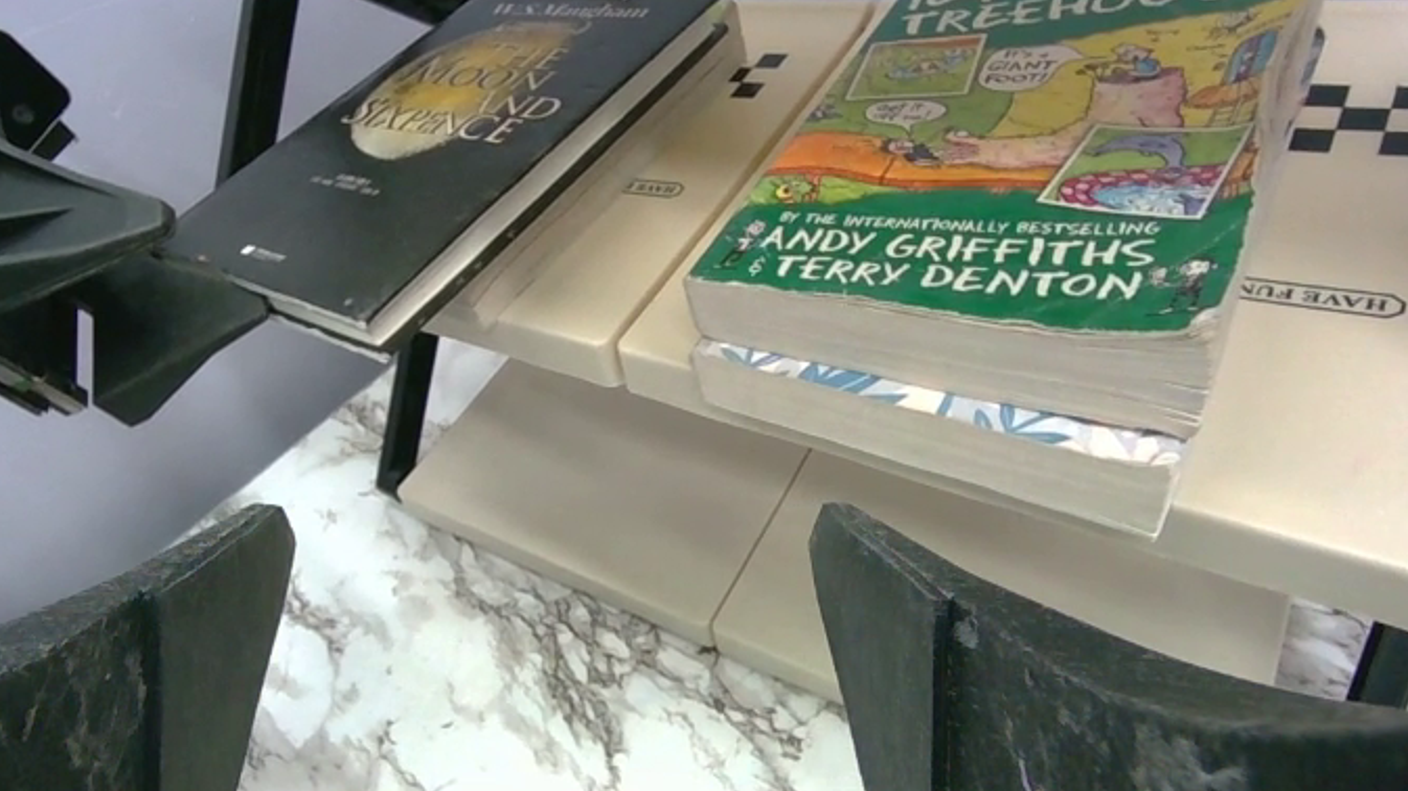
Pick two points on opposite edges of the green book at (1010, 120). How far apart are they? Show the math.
True size ≈ 13.6 cm
Endpoints: (830, 81), (1272, 178)
Size in pixels = √((1272 - 830)² + (178 - 81)²) = 453 px
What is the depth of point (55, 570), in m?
0.651
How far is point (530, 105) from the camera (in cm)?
35.3
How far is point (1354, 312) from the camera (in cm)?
24.6
